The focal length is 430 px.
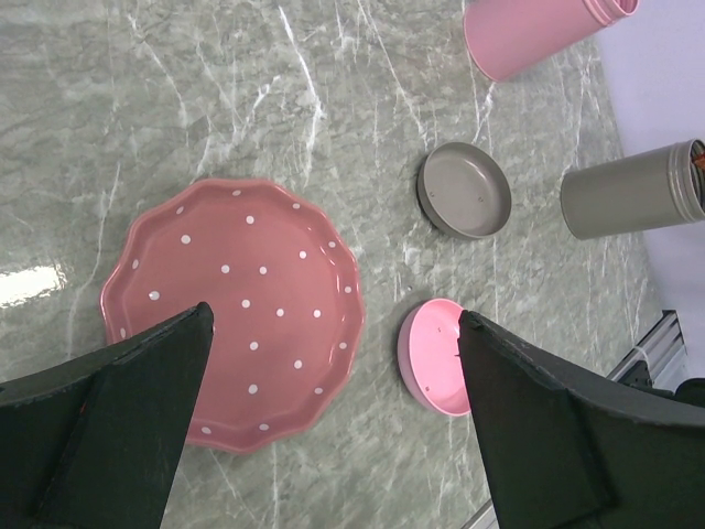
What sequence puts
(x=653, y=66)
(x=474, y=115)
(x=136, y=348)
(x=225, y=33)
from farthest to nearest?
(x=653, y=66), (x=474, y=115), (x=225, y=33), (x=136, y=348)

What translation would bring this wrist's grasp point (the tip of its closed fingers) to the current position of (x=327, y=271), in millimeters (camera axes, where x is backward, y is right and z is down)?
(-219, -14, -14)

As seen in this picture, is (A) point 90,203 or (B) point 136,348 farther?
(A) point 90,203

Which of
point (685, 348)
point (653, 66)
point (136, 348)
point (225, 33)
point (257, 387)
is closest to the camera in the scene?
point (136, 348)

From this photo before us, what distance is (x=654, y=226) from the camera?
21.95 inches

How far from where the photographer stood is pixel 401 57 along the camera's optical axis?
1.514ft

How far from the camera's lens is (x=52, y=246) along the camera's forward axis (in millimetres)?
266

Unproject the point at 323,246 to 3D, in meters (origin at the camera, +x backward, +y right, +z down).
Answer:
(-0.365, -0.023, -0.018)

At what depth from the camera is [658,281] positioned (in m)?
0.833

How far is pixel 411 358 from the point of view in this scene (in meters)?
0.381

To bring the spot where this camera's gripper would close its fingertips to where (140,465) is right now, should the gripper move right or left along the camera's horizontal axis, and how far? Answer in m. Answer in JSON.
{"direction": "left", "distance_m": 0.044}

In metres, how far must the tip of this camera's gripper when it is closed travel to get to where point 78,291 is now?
0.207

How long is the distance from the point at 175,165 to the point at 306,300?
0.143 meters

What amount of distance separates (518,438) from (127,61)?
0.338 meters

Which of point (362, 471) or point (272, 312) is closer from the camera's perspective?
point (272, 312)

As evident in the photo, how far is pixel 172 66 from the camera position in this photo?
31.9 centimetres

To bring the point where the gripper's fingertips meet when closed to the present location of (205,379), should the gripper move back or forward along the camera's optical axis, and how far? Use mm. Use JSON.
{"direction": "forward", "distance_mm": 153}

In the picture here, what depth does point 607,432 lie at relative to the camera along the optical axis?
6.3 centimetres

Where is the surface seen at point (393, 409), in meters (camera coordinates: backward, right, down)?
(-0.408, 0.040, 0.135)

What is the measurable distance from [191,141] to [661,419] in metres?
0.331

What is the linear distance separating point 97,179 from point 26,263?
68mm

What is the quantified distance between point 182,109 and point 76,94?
0.068m

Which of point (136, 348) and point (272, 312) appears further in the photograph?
point (272, 312)

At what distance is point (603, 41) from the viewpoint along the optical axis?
766mm

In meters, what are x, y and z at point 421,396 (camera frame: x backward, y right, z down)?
(-0.384, 0.063, 0.115)

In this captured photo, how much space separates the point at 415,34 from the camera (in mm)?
479

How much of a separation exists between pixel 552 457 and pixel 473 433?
0.425m
